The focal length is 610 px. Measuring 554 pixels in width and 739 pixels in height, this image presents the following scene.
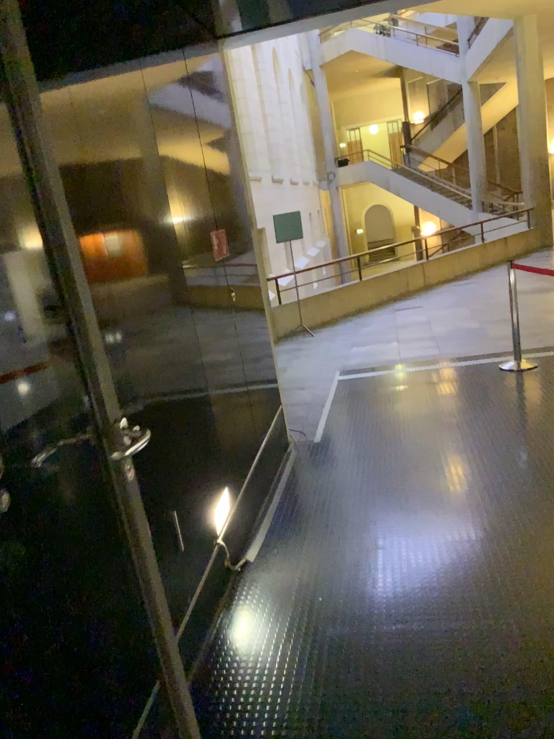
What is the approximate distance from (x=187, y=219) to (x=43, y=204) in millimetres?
1975

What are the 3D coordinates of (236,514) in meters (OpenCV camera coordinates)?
(-0.20, 0.80, 3.20)

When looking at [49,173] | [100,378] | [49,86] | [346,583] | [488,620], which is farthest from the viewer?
[346,583]

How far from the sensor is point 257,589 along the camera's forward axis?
270 centimetres

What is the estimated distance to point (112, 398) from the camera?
142 centimetres

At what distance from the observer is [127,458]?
4.78ft

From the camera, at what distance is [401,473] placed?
3670 mm

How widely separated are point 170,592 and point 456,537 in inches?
53.4

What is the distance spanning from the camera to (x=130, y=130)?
2.31 m

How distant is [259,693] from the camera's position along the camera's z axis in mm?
2059

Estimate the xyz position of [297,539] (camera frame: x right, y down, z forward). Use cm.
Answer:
(11, 90, 308)

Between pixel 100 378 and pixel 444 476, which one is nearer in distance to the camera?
pixel 100 378

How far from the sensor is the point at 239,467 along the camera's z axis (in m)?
3.29

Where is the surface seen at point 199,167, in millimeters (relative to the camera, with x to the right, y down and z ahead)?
(-414, -1049, 3307)

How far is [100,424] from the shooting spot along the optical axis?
141 cm

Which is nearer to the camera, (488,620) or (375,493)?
(488,620)

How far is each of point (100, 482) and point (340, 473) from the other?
254cm

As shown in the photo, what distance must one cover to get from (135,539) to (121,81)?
160cm

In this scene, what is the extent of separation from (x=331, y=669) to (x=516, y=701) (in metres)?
0.60

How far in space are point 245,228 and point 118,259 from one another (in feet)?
7.20

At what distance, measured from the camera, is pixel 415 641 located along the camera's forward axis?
86.7 inches

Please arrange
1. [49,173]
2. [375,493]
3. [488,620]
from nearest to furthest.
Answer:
[49,173] → [488,620] → [375,493]
